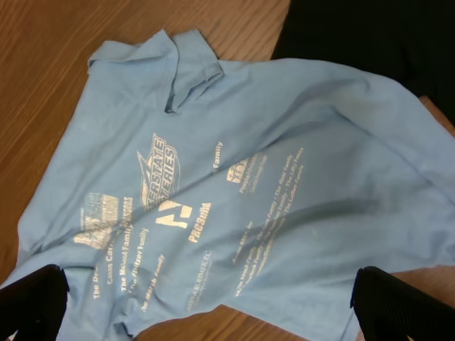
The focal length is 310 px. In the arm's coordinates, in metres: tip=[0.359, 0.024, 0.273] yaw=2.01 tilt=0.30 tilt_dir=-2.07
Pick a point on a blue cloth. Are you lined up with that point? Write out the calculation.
Blue cloth: at (248, 178)
Going straight down, the gripper lands at: (253, 155)
Offset right in the image ≈ -0.004 m
Offset up in the image ≈ -0.028 m
Image right, in the arm's axes = (cos(yaw), sin(yaw)) = (cos(2.01), sin(2.01)) = (-0.425, 0.905)
Image up, in the arm's axes = (-sin(yaw), cos(yaw)) = (-0.905, -0.425)
Move = offset right × image right + offset up × image up = -0.004 × (-0.425, 0.905) + (-0.028) × (-0.905, -0.425) = (0.027, 0.008) m
Goal = tip + move = (0.359, 0.024) + (0.027, 0.008) = (0.386, 0.032) m
Length of the move = √(0.027² + 0.008²) = 0.028 m
Lined up (within 0.02 m)? 0.028 ≥ 0.02, so no
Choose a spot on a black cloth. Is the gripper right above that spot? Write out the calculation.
Black cloth: at (436, 44)
Going straight down, the gripper lands at: (253, 155)
Offset right in the image ≈ 0.180 m
Offset up in the image ≈ 0.121 m
Image right, in the arm's axes = (cos(yaw), sin(yaw)) = (cos(2.01), sin(2.01)) = (-0.425, 0.905)
Image up, in the arm's axes = (-sin(yaw), cos(yaw)) = (-0.905, -0.425)
Move = offset right × image right + offset up × image up = 0.180 × (-0.425, 0.905) + 0.121 × (-0.905, -0.425) = (-0.186, 0.111) m
Goal = tip + move = (0.359, 0.024) + (-0.186, 0.111) = (0.173, 0.135) m
Length of the move = √((-0.186)² + 0.111²) = 0.217 m
Lined up (within 0.02 m)? 0.217 ≥ 0.02, so no
